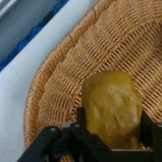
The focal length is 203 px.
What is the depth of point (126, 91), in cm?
15.4
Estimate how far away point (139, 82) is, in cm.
30.4
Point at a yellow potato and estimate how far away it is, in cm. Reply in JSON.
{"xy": [112, 108], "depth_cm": 15.1}
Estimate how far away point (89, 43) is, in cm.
29.5
